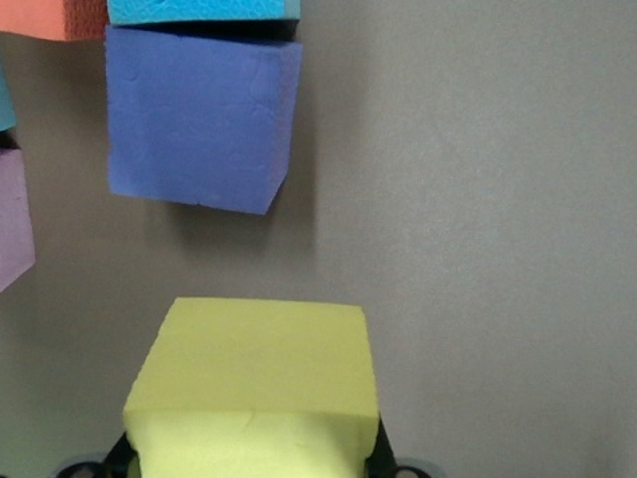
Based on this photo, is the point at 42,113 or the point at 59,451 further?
the point at 59,451

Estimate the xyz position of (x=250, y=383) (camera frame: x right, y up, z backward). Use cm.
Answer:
(-1.7, -3.6, -12.9)

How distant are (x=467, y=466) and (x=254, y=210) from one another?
0.218 m

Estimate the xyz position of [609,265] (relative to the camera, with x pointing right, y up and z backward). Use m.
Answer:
(0.140, -0.013, -0.256)

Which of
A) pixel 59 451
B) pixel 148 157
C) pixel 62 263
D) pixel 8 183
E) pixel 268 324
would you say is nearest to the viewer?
pixel 268 324

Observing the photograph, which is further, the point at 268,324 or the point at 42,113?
the point at 42,113

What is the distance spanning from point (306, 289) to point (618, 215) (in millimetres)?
152

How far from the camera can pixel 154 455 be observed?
0.122 m

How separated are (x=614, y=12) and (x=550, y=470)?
0.809 feet

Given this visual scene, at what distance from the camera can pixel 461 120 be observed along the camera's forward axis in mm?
233

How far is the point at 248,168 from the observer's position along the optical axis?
0.620 feet

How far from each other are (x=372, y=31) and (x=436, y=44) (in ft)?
0.091

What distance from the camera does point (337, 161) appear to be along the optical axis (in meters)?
0.244

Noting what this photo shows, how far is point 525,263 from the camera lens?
10.17 inches

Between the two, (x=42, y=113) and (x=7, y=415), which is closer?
(x=42, y=113)

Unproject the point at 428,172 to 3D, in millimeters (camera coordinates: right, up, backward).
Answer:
(50, 31, -243)

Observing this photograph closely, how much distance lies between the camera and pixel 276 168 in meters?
0.202

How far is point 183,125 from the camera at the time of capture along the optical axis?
184mm

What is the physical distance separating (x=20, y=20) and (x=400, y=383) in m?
0.243

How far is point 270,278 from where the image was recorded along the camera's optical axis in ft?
0.885

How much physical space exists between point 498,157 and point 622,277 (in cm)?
8.9

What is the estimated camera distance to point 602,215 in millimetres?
247

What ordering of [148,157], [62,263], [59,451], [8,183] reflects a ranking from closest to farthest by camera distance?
[148,157] → [8,183] → [62,263] → [59,451]
